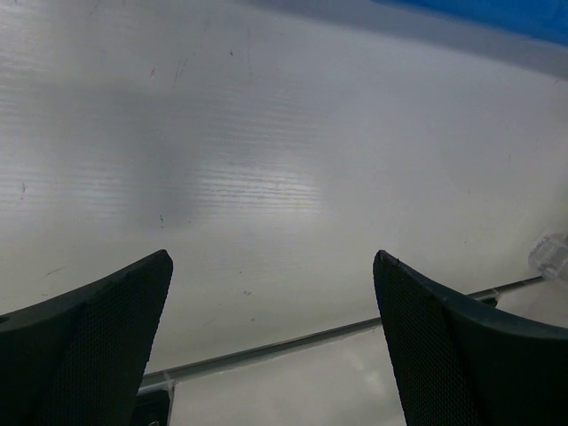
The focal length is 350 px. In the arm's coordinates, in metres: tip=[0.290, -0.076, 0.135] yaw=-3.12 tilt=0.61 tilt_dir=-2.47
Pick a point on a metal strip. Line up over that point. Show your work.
Metal strip: at (161, 379)
Going straight down, the gripper lands at: (190, 161)
Offset right in the picture ≈ -0.057 m
Offset up in the picture ≈ -0.215 m
Picture right, in the arm's axes = (cos(yaw), sin(yaw)) = (cos(-3.12), sin(-3.12)) = (-1.000, -0.022)
Picture up, in the arm's axes = (-sin(yaw), cos(yaw)) = (0.022, -1.000)
Move = offset right · picture right + offset up · picture up = -0.057 · (-1.000, -0.022) + (-0.215) · (0.022, -1.000) = (0.052, 0.216) m
Goal = tip + move = (0.290, -0.076) + (0.052, 0.216) = (0.342, 0.140) m
Distance to move = √(0.052² + 0.216²) = 0.222 m
Lined up already (within 0.02 m)? 0.222 ≥ 0.02, so no
